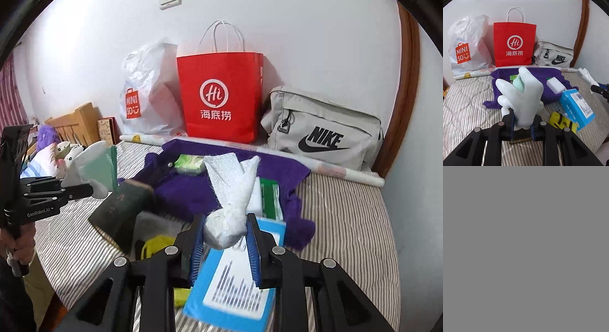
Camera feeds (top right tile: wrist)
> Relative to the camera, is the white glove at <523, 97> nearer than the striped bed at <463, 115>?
yes
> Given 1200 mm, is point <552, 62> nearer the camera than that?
yes
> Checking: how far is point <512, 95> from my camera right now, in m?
0.09 m
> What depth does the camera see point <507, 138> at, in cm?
6 cm
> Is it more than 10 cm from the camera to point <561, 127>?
yes
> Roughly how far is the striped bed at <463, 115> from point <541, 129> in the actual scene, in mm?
273 mm
